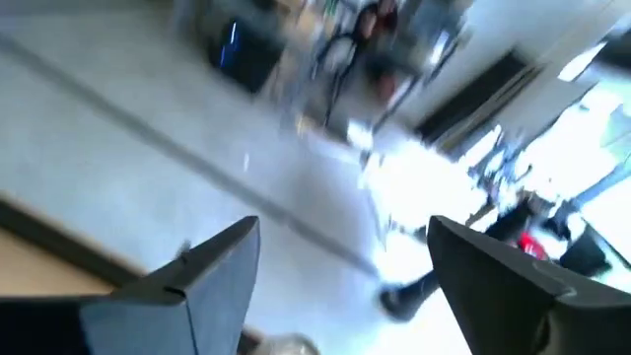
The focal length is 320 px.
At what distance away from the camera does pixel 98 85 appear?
1.928m

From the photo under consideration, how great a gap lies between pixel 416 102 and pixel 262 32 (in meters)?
2.429

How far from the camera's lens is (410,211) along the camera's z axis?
3.232 meters

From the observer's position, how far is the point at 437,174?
4312mm

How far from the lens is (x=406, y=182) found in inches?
144.69

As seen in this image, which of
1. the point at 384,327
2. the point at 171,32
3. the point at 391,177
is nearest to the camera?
the point at 384,327

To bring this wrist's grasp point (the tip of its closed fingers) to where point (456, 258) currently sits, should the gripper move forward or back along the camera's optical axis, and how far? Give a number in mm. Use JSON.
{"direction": "back", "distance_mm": 22}

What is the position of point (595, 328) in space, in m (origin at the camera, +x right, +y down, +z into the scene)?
(0.044, 0.023, 0.049)

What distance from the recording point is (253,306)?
4.905 ft

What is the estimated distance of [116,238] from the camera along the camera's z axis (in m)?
1.329

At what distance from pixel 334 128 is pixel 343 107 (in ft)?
1.789

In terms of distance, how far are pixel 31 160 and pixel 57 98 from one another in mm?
507

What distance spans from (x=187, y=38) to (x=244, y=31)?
0.709 metres

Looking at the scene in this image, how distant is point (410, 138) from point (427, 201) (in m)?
1.434

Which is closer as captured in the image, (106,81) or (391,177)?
(106,81)

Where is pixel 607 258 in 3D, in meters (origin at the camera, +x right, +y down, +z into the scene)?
(1.645, 0.453, 1.771)

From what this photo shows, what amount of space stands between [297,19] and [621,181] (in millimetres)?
3529

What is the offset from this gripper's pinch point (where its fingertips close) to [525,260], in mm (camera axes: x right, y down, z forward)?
(38, 0, -37)

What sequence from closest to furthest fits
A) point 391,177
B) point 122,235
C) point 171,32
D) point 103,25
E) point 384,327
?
point 122,235, point 384,327, point 103,25, point 171,32, point 391,177

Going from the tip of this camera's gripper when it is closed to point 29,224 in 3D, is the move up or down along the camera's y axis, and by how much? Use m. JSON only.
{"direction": "down", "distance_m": 0.029}

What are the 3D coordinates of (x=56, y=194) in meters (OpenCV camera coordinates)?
(-1.071, 0.069, 1.310)

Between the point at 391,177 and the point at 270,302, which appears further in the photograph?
the point at 391,177

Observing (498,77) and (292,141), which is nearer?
(292,141)

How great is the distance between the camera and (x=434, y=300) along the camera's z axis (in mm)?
2254

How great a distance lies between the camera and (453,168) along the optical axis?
14.998 feet

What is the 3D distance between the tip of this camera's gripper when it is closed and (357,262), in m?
2.176

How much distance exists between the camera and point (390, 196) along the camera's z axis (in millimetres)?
3231
